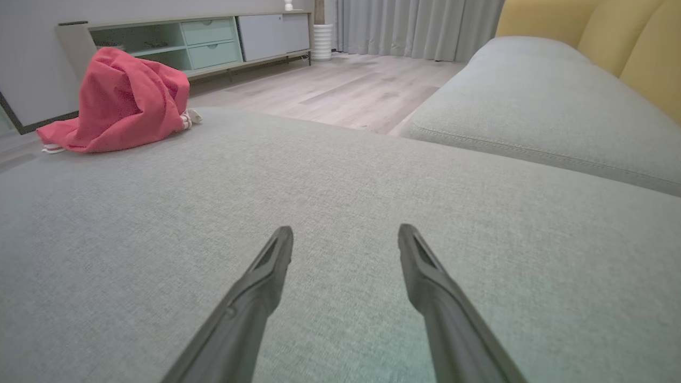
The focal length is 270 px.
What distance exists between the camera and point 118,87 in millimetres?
337

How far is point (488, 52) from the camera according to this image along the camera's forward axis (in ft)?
4.24

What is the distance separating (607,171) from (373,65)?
2.90m

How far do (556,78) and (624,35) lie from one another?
83.8cm

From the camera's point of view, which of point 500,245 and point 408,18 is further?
point 408,18

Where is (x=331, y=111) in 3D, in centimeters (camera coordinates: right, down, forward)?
(-5.6, -49.2, 166.9)

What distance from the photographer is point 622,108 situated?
0.54 meters

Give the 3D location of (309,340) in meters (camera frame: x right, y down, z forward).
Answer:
(-0.017, 0.080, 0.136)

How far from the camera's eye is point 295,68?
285.0 cm

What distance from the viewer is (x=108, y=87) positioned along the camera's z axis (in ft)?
1.09

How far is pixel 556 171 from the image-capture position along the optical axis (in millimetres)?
300

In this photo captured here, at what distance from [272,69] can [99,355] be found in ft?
9.98

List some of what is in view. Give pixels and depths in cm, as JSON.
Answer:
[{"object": "sofa seat", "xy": [534, 104], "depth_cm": 53.7}]

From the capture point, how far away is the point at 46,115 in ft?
5.08

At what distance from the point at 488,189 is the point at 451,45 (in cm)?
353.0

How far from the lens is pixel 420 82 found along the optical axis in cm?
227.5

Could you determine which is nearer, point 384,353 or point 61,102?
point 384,353

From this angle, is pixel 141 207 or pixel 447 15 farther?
pixel 447 15
